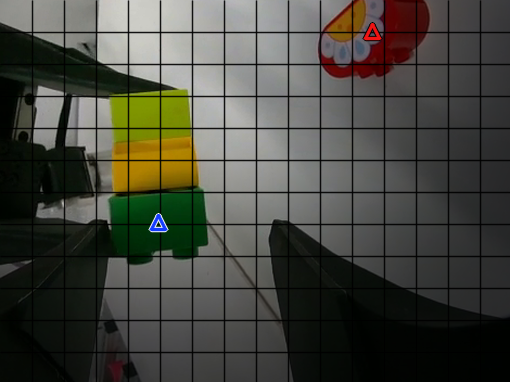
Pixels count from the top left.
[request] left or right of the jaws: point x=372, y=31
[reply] right
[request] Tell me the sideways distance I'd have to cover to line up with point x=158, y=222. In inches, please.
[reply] left 0.4 inches
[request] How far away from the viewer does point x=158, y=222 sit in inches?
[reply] about 5.9 inches
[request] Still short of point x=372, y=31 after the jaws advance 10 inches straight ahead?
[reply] nope
